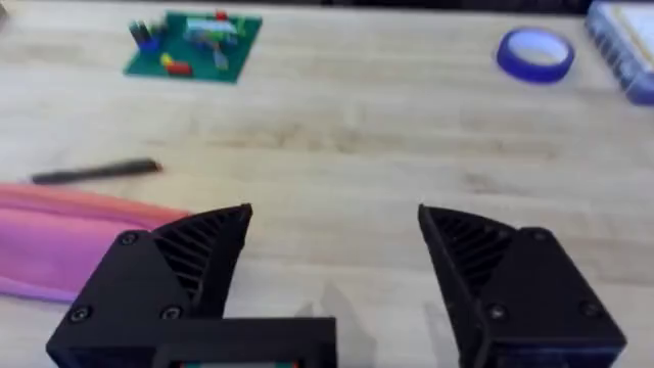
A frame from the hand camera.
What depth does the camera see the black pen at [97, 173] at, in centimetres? The depth of the black pen at [97, 173] is 40.9 centimetres.
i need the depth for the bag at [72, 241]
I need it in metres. Relative to the camera, the bag at [72, 241] sits at a depth of 0.284 metres.
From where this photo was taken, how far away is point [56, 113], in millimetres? Point [56, 113] lies at roughly 471 millimetres from the camera.
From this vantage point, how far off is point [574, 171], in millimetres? The camera sees point [574, 171] at a depth of 414 millimetres.
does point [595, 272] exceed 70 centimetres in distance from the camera No.
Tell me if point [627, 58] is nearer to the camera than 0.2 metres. No.
